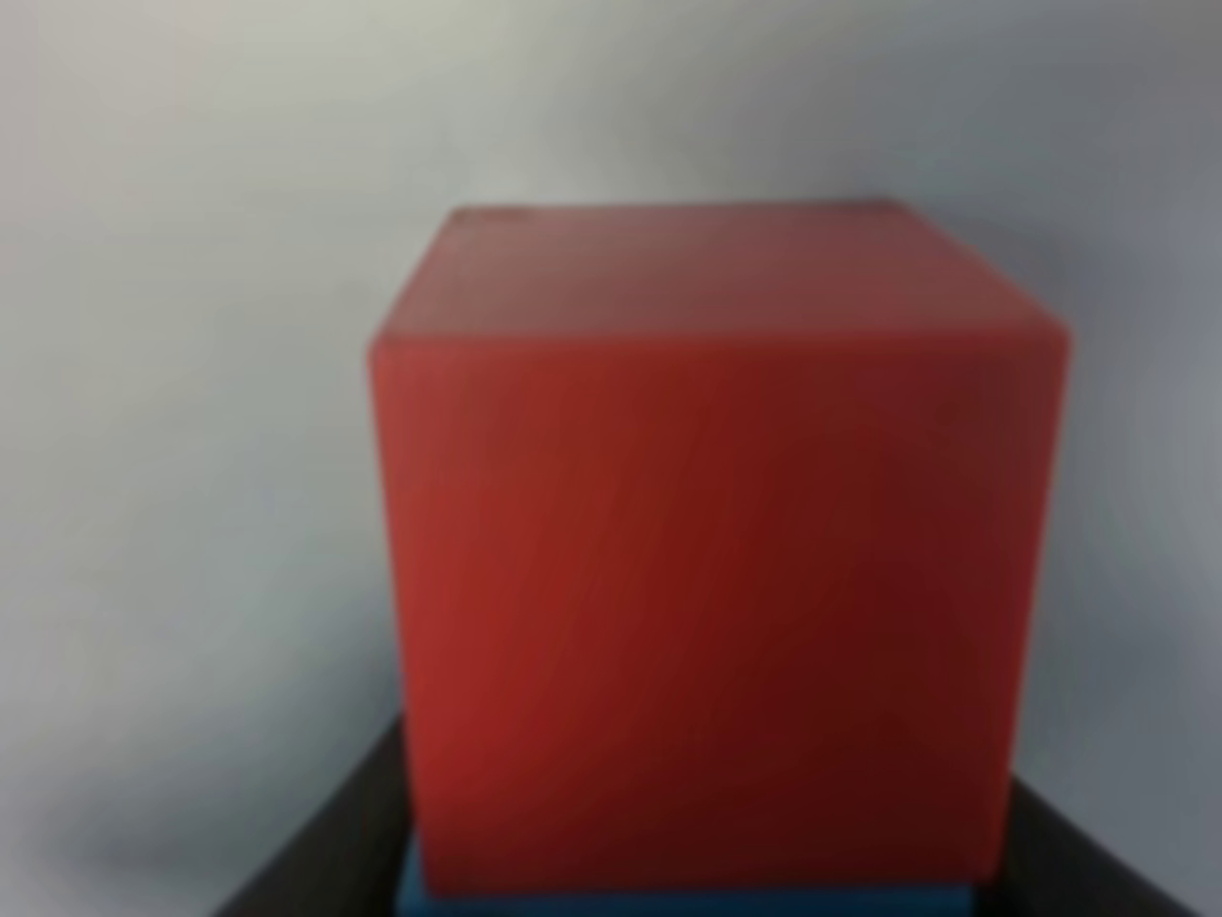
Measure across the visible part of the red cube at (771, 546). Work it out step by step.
Real size ≈ 4.2 cm
Edge pixels: (393, 552), (1038, 543)
Apparent size = sqrt((1038 - 393)^2 + (552 - 543)^2) = 645 px
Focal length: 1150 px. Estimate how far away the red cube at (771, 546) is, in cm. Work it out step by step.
Distance from the camera = focal length * real size / apparent size = 1150 * 4.2 / 645 = 7.5 cm
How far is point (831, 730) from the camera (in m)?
0.080
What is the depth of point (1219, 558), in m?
0.121
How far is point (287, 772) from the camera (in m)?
0.124
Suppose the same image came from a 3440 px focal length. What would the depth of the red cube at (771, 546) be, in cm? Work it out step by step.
Distance from the camera = focal length * real size / apparent size = 3440 * 4.2 / 645 = 22.4 cm
